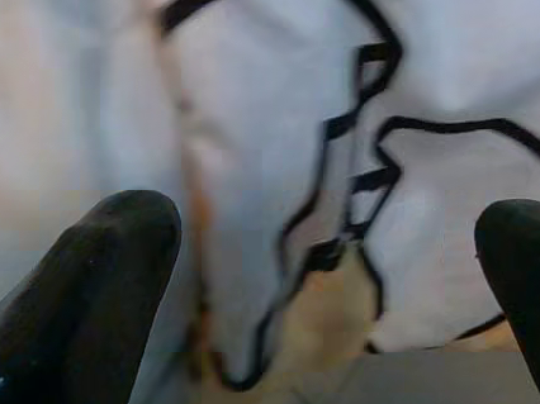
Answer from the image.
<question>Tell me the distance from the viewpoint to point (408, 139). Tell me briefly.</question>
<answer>The depth of point (408, 139) is 16.8 centimetres.</answer>
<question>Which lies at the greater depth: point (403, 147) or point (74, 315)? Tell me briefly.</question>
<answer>Seen from the camera, of point (403, 147) and point (74, 315) the further one is point (403, 147).</answer>
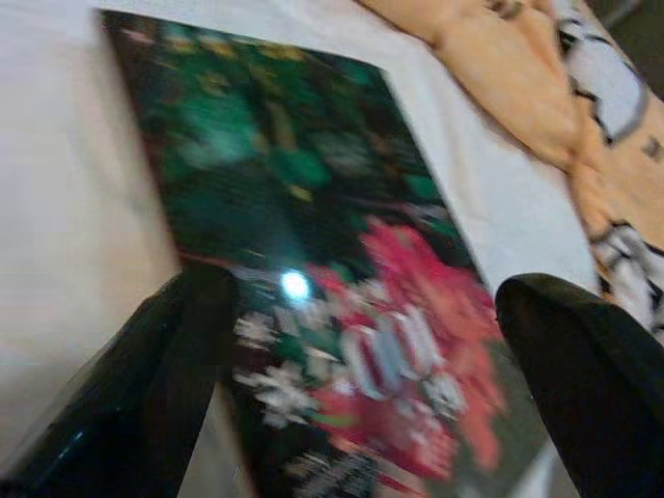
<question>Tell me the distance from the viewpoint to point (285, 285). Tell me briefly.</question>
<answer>The depth of point (285, 285) is 14.0 centimetres.</answer>
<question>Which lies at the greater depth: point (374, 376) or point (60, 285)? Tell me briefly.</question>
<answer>Seen from the camera, of point (374, 376) and point (60, 285) the further one is point (374, 376).</answer>
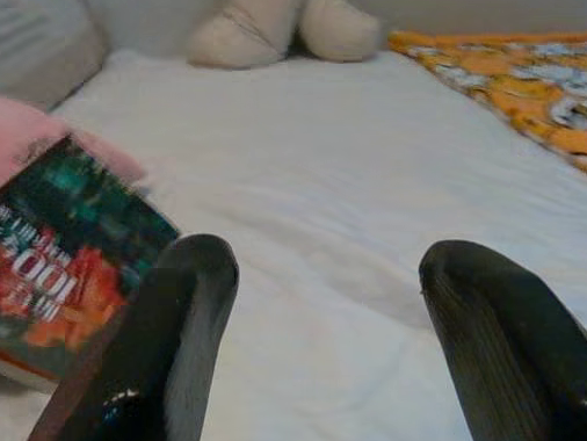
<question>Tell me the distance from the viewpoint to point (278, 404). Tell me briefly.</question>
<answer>The depth of point (278, 404) is 31.4 centimetres.</answer>
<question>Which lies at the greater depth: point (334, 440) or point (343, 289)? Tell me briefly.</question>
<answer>Seen from the camera, of point (334, 440) and point (343, 289) the further one is point (343, 289).</answer>
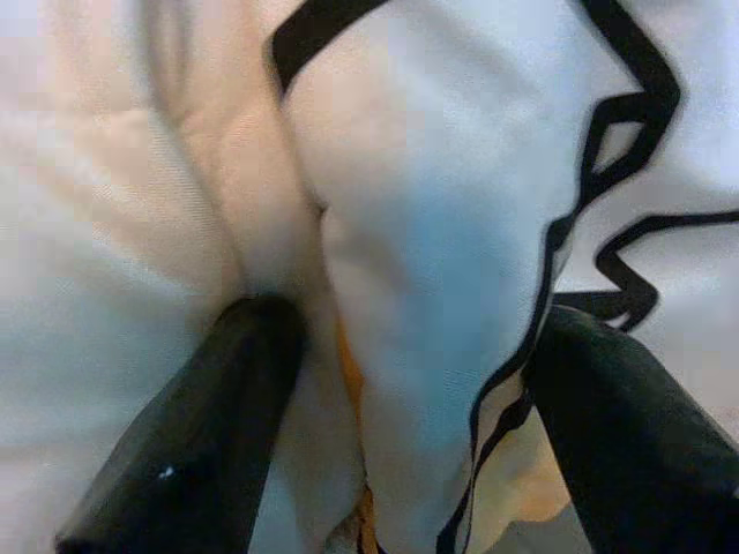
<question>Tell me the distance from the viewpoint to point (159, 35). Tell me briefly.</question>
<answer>The depth of point (159, 35) is 6.8 centimetres.</answer>
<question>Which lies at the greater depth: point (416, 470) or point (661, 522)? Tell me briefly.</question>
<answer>Seen from the camera, of point (416, 470) and point (661, 522) the further one is point (416, 470).</answer>
